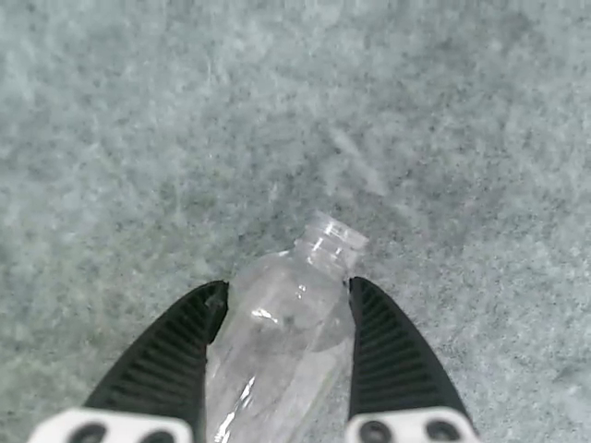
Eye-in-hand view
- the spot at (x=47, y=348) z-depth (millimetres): 130
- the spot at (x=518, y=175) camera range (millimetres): 147
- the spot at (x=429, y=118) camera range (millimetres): 134
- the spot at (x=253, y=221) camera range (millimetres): 131
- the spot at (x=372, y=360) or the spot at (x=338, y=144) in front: spot at (x=372, y=360)
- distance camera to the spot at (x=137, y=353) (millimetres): 91
